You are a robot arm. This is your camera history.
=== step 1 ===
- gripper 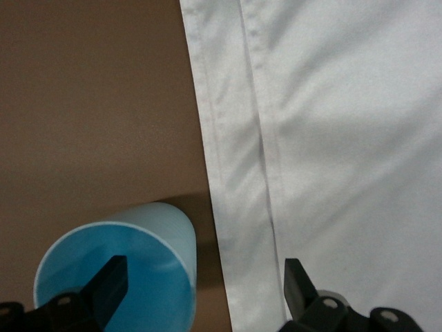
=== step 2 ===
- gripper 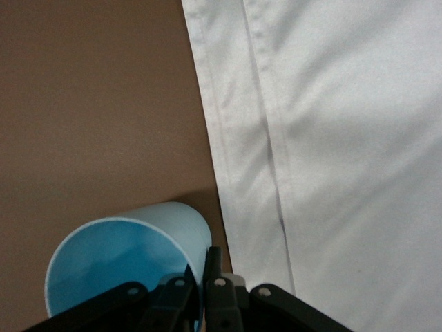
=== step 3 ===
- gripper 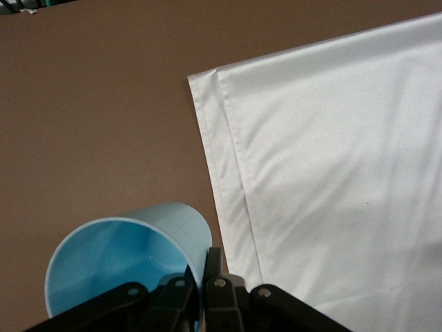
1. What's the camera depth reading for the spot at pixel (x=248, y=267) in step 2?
20.2 centimetres
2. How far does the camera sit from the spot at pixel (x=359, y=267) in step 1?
20.4 centimetres
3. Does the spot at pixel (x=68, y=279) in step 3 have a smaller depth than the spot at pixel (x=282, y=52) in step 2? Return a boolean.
true
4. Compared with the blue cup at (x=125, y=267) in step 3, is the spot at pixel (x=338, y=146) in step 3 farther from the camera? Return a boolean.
true
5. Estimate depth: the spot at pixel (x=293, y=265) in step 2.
20.1 centimetres
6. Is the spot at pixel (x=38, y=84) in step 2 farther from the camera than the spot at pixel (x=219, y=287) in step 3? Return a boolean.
true
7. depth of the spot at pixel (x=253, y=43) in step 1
18.8 centimetres
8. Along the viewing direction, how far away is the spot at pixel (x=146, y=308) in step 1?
17.0 centimetres
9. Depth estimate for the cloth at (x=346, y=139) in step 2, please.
19.1 centimetres
